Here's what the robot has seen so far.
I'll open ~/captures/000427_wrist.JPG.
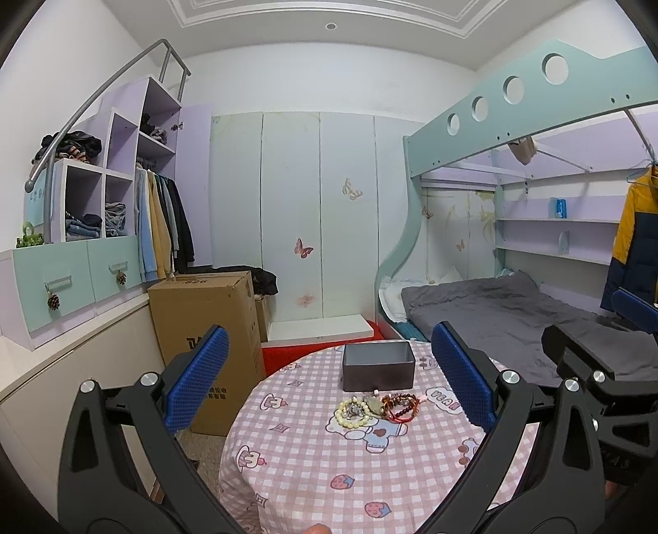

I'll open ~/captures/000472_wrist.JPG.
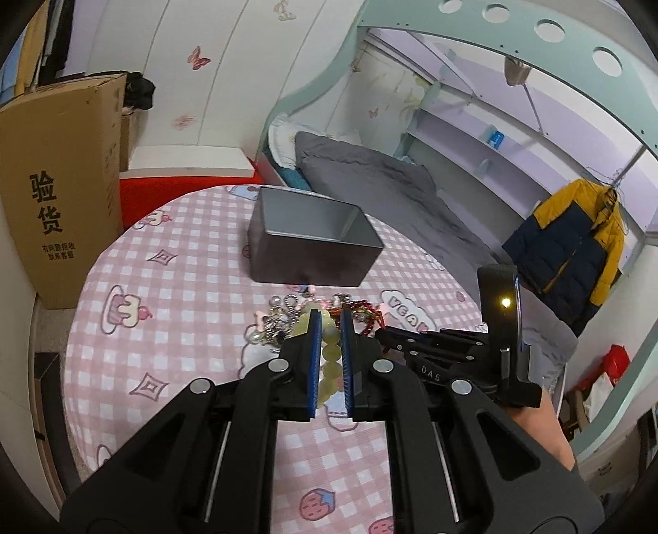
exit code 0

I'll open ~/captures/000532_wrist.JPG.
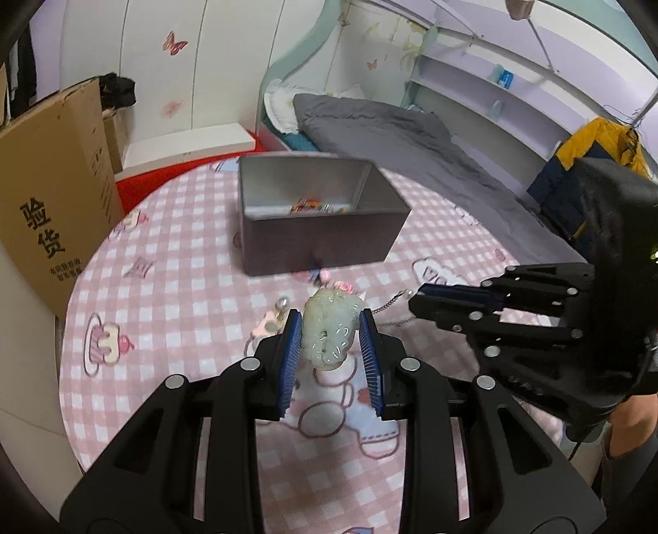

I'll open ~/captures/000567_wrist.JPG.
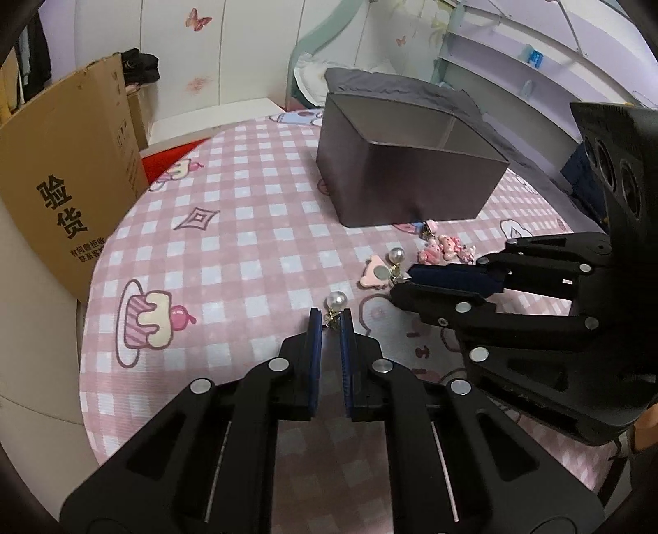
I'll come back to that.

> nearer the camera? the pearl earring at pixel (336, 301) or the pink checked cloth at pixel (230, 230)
the pearl earring
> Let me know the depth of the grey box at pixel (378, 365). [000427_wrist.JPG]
0.44 m
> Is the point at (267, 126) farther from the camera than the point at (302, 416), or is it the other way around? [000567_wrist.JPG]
the point at (267, 126)
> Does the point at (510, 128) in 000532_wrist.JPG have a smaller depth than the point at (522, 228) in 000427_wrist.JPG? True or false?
true
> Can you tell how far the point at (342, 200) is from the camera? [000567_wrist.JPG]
0.17 m
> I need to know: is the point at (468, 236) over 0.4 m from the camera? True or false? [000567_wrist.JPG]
false
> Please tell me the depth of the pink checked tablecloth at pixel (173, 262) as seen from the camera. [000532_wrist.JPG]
0.19 m
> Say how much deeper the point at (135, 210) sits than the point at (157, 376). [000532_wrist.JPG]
0.09 m
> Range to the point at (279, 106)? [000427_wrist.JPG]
1.54 m
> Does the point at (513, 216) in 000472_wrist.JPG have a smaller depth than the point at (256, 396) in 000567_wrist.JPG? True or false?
false
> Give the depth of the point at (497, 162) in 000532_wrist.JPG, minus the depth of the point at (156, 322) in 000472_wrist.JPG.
1.10 m
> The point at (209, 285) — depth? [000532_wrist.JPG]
0.19 m
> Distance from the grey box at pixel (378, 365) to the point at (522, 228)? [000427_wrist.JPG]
1.83 m
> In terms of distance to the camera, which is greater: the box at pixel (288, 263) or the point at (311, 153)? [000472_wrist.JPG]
the point at (311, 153)
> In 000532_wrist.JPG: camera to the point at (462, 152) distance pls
1.29 m
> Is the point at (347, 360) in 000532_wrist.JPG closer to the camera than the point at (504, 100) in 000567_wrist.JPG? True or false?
true
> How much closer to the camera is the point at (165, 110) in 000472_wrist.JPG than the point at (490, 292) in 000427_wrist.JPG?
0.48 m
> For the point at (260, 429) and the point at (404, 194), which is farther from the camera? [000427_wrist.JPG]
the point at (404, 194)
